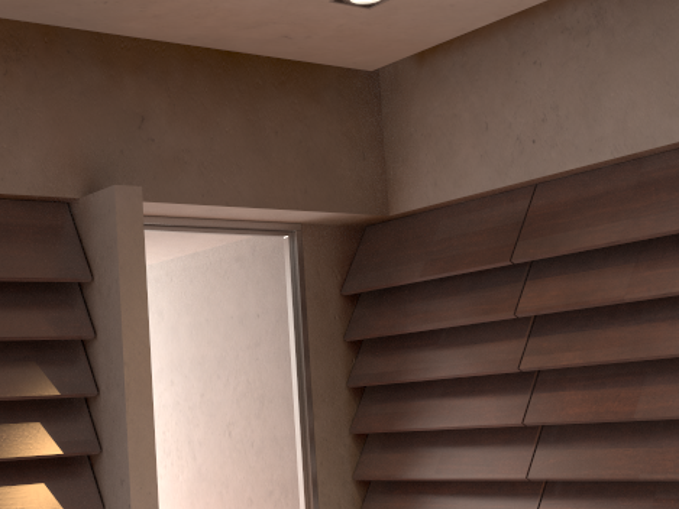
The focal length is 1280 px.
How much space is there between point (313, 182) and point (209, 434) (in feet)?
3.42

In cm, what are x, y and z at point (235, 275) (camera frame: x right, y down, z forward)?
(-41, 8, 502)

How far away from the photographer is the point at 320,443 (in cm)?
512

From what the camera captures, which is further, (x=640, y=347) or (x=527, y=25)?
(x=527, y=25)

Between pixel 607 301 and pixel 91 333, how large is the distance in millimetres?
1685

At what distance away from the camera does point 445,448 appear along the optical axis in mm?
4834

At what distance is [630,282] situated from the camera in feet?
13.5

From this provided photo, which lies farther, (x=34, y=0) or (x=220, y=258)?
(x=220, y=258)

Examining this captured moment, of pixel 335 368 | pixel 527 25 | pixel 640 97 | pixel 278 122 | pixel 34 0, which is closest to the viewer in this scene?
pixel 34 0

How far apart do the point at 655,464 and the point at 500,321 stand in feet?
2.92

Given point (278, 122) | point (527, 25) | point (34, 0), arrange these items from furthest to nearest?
point (278, 122) > point (527, 25) > point (34, 0)

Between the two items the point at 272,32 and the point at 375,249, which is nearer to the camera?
the point at 272,32

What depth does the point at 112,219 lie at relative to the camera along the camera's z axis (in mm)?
4153

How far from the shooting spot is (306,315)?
5.16 m

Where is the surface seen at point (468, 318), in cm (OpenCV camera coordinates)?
(47, 24, 467)

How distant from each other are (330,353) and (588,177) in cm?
136

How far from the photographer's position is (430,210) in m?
5.09

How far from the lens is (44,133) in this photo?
4292mm

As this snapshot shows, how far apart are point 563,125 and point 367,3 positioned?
0.85 meters

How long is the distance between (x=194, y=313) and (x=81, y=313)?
2.32ft

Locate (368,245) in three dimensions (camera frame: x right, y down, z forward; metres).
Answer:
(0.12, -0.04, 5.31)

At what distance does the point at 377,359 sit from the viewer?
5160mm

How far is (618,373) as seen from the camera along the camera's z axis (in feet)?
13.8
